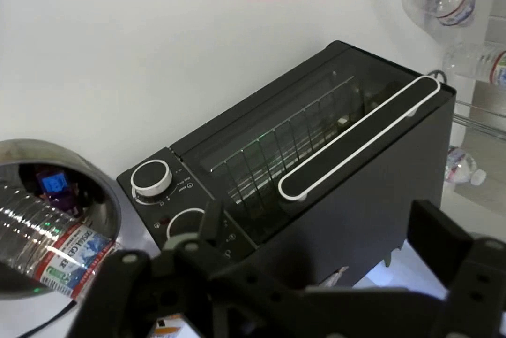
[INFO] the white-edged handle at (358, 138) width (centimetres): 3
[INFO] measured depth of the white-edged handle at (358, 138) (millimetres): 344
